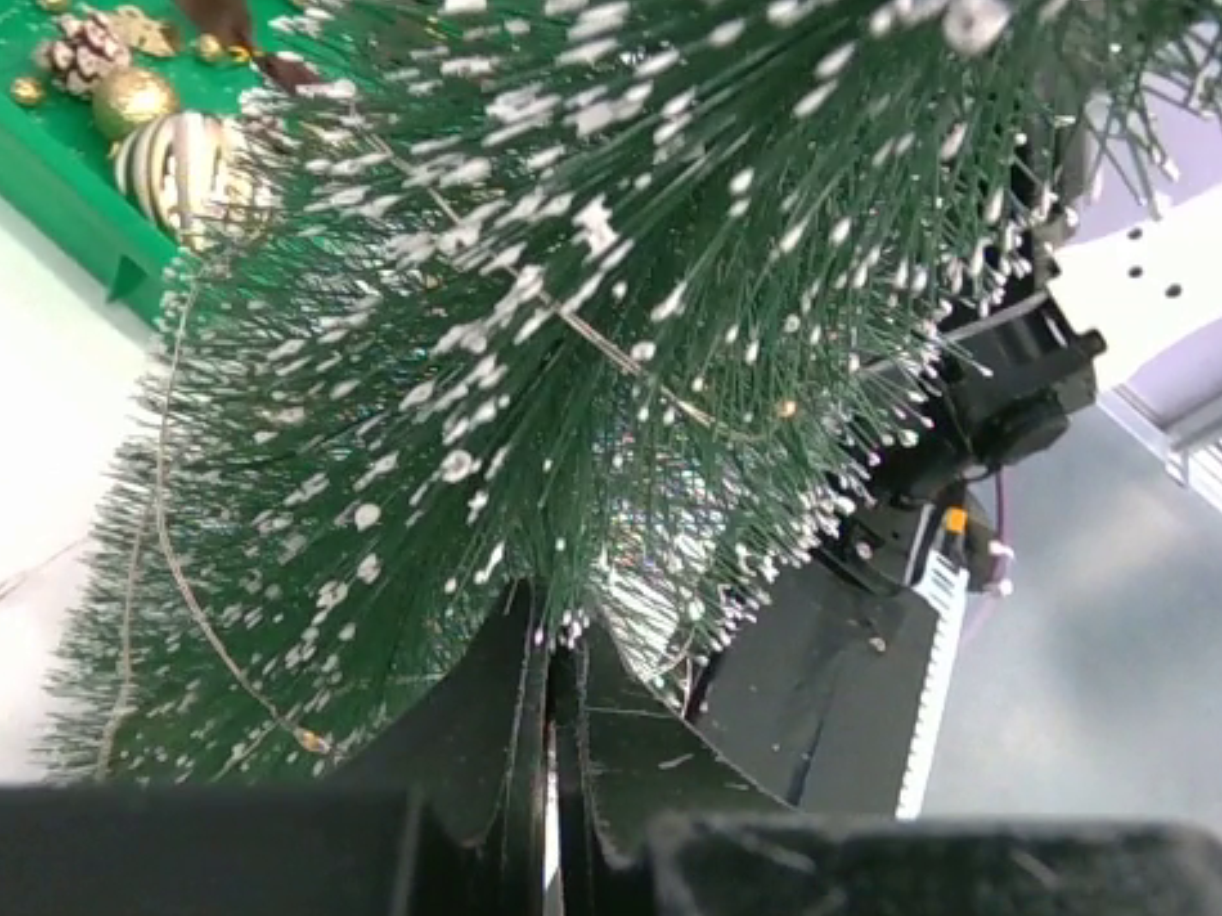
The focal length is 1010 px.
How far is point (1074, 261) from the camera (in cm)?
50.2
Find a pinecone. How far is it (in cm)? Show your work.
Pixel: (86, 52)
Endpoints: (49, 77), (107, 27)
Size in pixels = √((107 − 49)² + (77 − 27)²) = 77 px
Physical size ≈ 3.5 cm
Depth = focal length × physical size / size in pixels = 1010 × 3.5 / 77 = 45.9 cm
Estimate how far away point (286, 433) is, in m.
0.153
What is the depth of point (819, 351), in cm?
12.7
